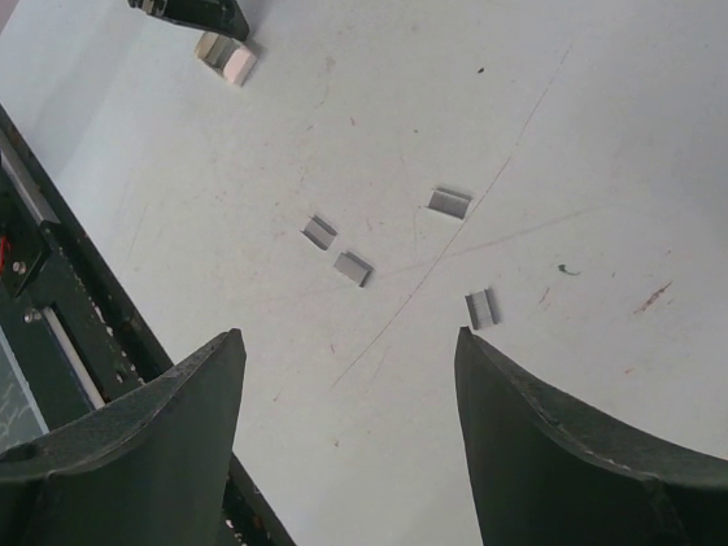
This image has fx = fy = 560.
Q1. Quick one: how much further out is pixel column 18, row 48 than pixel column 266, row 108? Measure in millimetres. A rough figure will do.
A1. 227

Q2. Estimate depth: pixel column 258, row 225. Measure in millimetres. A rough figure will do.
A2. 436

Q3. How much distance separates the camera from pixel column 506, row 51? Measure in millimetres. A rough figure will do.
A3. 358

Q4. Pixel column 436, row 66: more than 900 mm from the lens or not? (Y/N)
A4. N

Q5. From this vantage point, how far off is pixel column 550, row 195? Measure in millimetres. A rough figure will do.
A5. 329

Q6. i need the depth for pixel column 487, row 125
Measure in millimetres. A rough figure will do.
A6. 356

